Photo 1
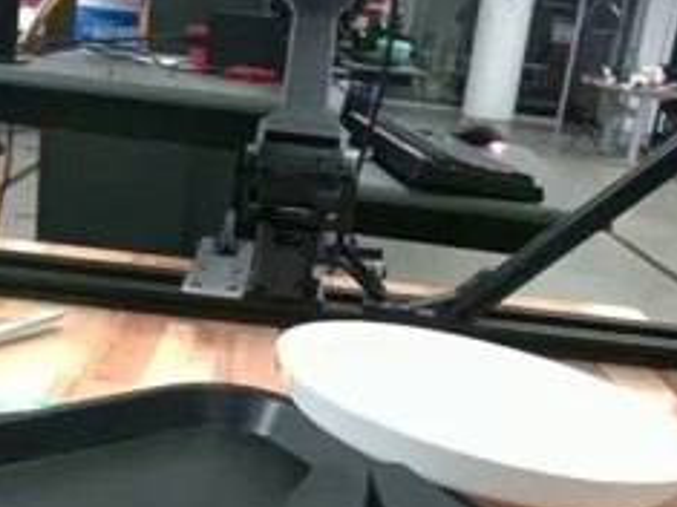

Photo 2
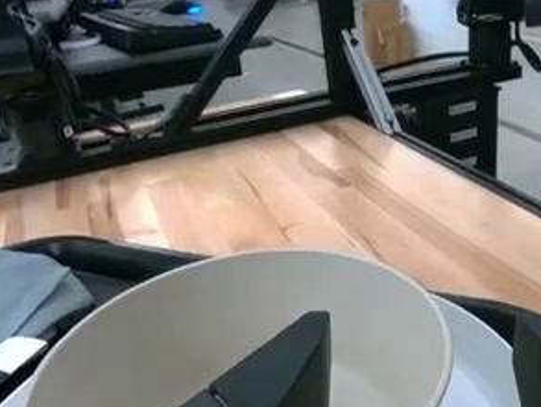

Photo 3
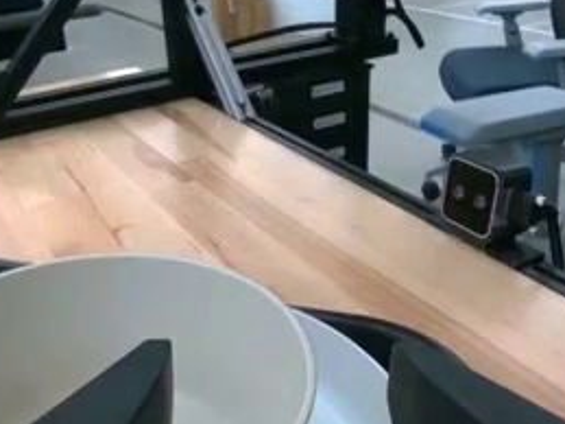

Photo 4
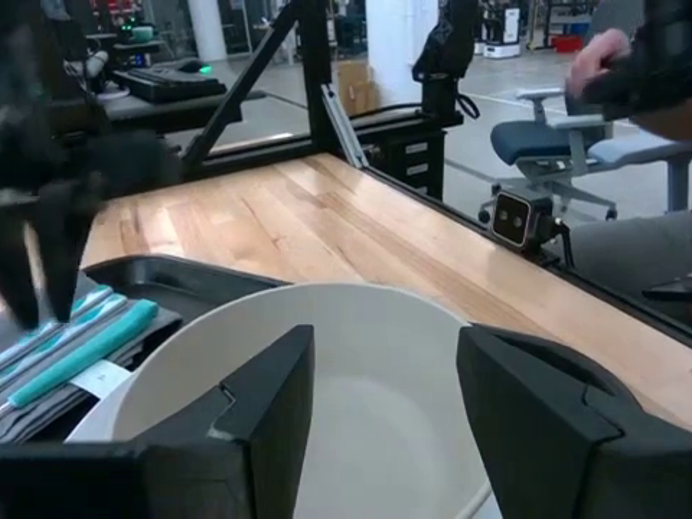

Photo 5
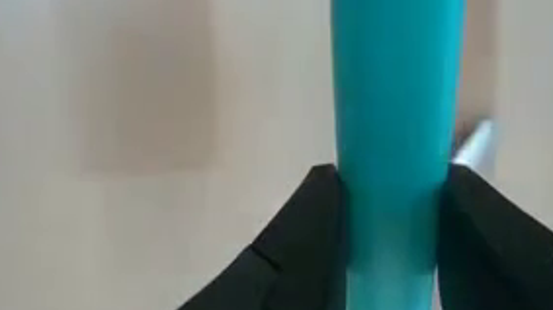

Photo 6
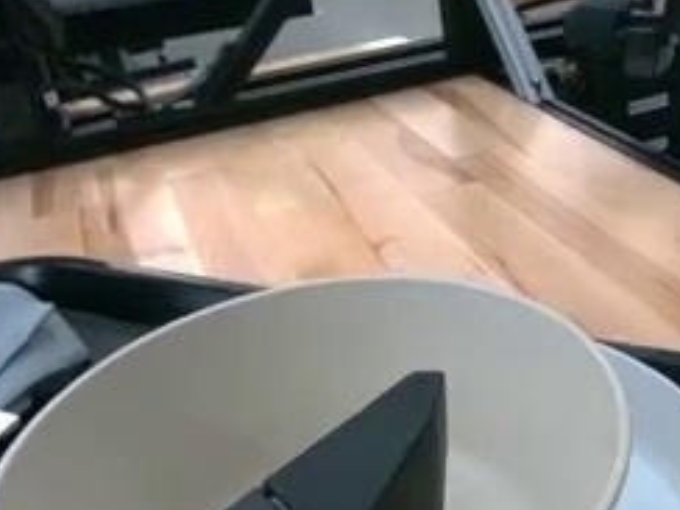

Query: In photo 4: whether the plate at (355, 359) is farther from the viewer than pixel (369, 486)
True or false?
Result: True
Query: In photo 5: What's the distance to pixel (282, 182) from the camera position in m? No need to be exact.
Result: 0.20 meters
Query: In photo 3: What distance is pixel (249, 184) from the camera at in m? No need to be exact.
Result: 0.56 meters
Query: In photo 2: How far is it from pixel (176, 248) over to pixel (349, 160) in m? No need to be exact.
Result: 0.22 meters
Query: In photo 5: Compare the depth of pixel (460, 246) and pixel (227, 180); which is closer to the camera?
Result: Pixel (460, 246)
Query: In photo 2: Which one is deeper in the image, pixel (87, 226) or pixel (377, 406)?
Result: Pixel (87, 226)
